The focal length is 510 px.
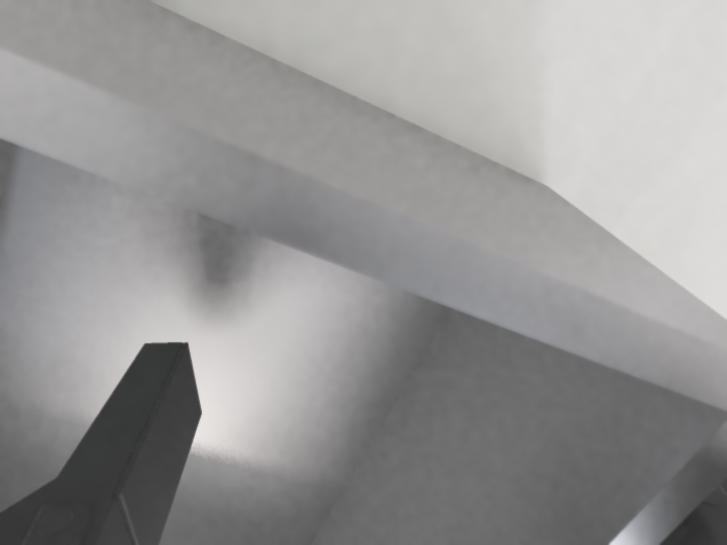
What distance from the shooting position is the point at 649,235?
0.147m

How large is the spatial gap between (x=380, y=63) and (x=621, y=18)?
0.058m

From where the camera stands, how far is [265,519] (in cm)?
18.2

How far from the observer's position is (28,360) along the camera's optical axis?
14.6cm

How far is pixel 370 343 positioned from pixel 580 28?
0.322ft

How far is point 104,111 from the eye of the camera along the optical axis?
43mm

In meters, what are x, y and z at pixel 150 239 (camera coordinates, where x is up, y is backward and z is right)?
(0.009, -0.133, -0.055)

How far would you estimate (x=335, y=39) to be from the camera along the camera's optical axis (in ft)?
0.389

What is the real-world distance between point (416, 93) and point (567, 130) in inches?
1.62

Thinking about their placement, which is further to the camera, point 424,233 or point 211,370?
point 211,370

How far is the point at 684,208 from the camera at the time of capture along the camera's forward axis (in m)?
0.144

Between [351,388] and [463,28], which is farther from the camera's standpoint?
[351,388]

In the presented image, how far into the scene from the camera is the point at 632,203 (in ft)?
0.466

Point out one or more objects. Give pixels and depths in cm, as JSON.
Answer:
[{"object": "bin", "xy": [316, 341], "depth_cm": 15.0}]

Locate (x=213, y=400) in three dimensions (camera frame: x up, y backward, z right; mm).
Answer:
(-39, -157, -46)

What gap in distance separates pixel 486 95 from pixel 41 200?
0.113 m

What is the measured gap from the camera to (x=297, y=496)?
0.585ft

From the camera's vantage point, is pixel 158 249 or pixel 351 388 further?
pixel 351 388
